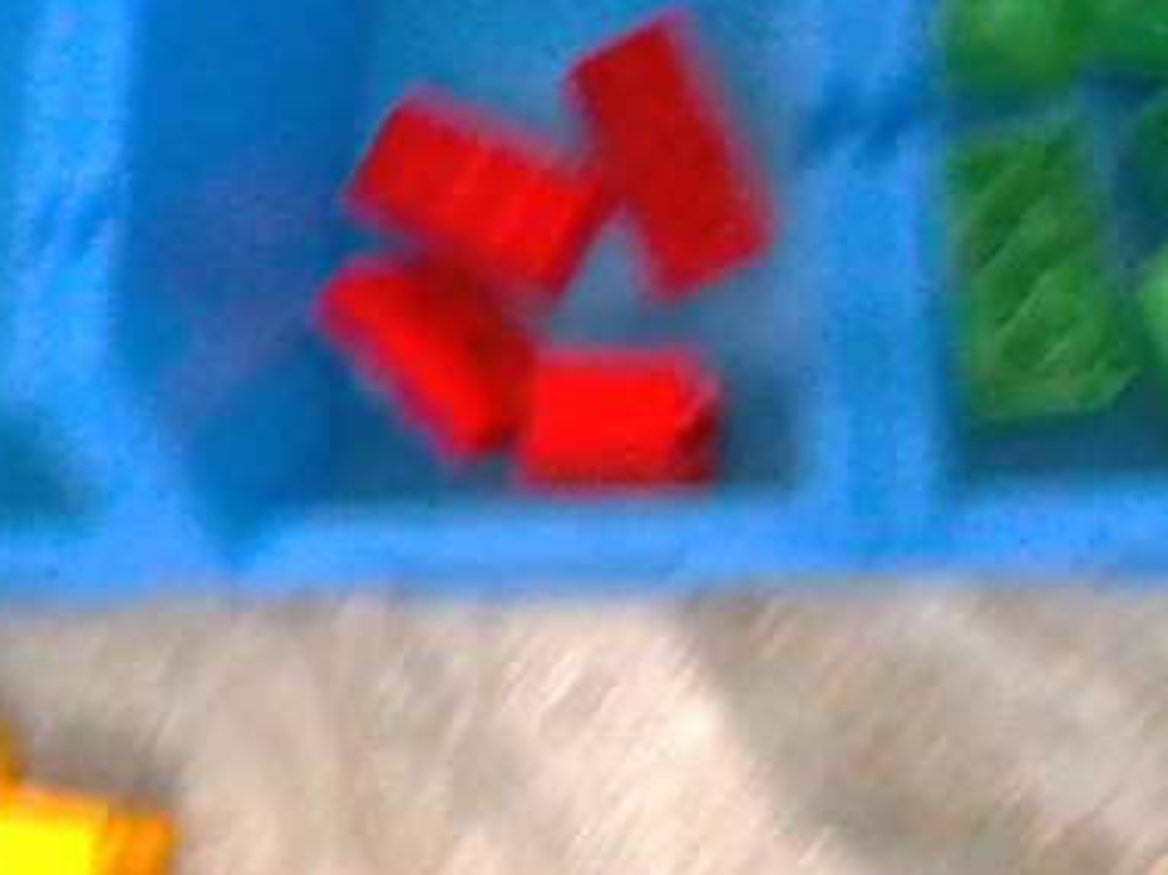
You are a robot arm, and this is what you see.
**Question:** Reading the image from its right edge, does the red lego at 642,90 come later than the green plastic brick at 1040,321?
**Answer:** Yes

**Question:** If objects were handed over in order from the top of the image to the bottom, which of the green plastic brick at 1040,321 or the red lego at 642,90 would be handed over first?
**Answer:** The red lego

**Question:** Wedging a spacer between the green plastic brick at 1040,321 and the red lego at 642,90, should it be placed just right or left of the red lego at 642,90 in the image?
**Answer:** Right

